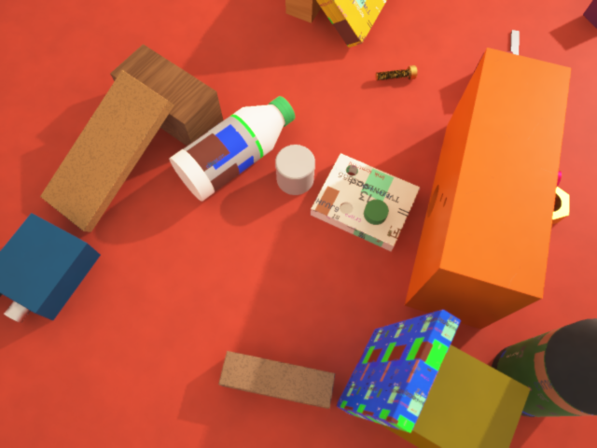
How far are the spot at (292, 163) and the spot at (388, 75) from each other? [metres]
0.175 metres
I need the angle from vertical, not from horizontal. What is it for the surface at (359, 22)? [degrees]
42°
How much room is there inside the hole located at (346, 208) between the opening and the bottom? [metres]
0.004 metres
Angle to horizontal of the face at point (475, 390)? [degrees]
0°
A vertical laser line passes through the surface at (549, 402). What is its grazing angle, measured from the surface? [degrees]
0°
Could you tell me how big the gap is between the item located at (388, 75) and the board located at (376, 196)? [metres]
0.114 metres
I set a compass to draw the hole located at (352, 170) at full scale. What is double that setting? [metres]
0.013 metres
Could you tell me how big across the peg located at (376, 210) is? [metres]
0.024 metres
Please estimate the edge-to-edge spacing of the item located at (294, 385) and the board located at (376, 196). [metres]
0.135 metres
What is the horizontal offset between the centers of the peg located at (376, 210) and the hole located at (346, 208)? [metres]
0.030 metres
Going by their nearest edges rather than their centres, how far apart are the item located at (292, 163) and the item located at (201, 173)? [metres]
0.014 metres
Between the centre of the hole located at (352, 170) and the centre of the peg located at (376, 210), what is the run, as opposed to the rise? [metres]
0.054 metres
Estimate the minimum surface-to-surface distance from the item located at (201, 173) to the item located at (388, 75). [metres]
0.116 metres
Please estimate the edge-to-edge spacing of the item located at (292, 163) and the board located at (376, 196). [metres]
0.013 metres
